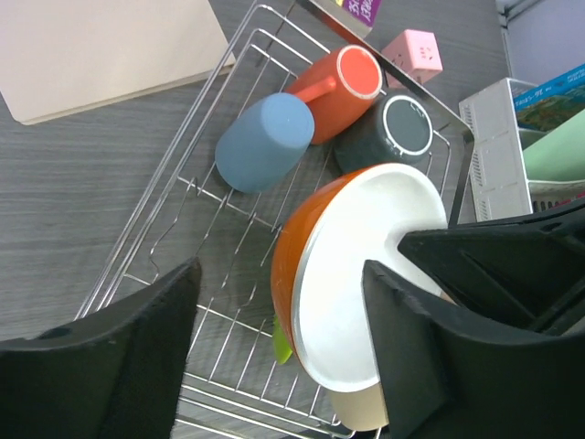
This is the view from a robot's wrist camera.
Operator: Length of the light blue mug at [267, 141]? Report lengths in inches.
Robot: 5.7 in
Operator: For my lab report, what is the width of the light blue mug at [267, 141]? Report lengths in inches.
Robot: 2.3 in
Operator: what depth is the light blue mug at [267, 141] at
Report lengths in inches.
Robot: 11.9 in
